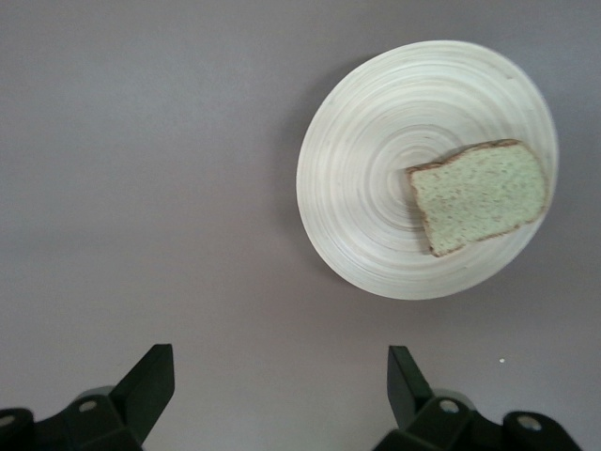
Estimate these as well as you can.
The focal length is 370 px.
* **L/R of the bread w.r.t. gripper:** Right
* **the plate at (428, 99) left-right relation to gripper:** Right
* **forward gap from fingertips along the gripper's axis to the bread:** 27.5 centimeters
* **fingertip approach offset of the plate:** 26.8 centimeters
